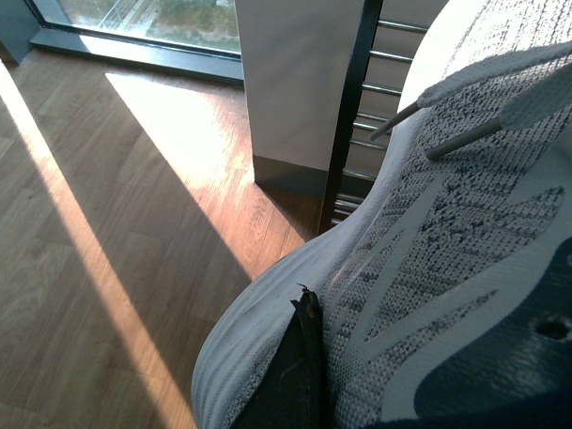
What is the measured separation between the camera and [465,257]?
74 millimetres

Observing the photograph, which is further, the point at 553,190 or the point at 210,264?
the point at 210,264

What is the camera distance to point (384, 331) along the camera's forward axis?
0.07 metres

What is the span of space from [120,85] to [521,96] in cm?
113.8

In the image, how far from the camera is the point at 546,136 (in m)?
0.08

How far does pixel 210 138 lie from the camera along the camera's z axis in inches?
37.43

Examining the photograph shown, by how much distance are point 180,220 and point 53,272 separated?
0.28m

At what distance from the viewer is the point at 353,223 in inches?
4.63

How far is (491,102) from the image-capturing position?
0.312ft

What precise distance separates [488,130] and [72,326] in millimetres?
804

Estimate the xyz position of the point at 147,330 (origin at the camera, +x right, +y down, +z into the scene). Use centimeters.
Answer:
(-26.1, 22.0, 70.2)

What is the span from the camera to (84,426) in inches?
24.40

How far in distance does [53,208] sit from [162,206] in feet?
0.82

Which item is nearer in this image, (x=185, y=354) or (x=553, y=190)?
(x=553, y=190)

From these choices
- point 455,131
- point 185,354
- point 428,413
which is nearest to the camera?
point 428,413

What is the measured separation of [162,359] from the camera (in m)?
0.68

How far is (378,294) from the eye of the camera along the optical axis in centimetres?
8.0

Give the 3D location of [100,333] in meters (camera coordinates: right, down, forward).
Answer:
(-0.349, 0.225, 0.699)

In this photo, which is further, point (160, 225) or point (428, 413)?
point (160, 225)

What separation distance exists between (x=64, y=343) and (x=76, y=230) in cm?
24.4

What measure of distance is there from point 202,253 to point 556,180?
75.0 centimetres

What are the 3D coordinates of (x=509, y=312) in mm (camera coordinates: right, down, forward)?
(37, 16, 62)

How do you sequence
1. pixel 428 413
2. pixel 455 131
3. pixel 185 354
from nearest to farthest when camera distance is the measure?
pixel 428 413 → pixel 455 131 → pixel 185 354
